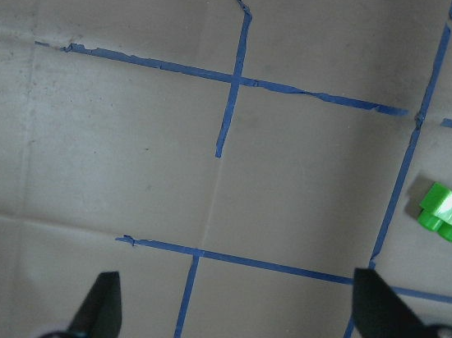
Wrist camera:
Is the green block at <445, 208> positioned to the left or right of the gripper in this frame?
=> right
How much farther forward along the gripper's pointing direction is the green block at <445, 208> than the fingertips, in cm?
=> 30.9
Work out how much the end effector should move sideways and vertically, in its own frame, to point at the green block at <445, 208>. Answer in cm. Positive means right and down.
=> 28.3, 6.1
